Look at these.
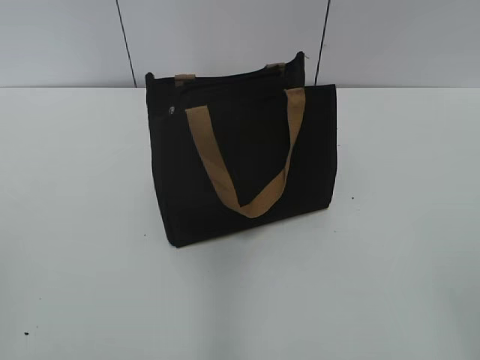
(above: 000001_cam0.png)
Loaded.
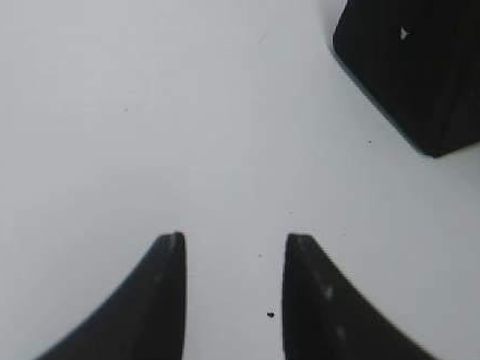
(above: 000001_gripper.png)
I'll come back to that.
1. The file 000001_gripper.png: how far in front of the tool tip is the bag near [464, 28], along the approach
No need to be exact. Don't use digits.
Twenty-five centimetres.
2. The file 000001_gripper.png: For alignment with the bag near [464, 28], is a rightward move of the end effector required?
Yes.
